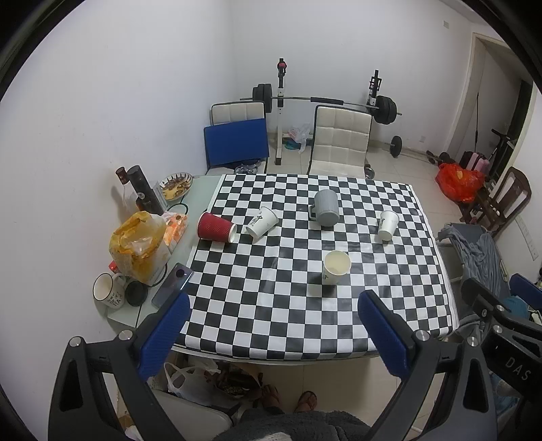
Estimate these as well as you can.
Relative to the red cup located at (217, 228), the grey mug is on the right in the image.
Which way the white paper cup located at (337, 264) moves to reach the yellow bag located at (138, 248), left or right in the image: left.
toward the yellow bag located at (138, 248), the camera-relative depth direction for the grey mug: closer
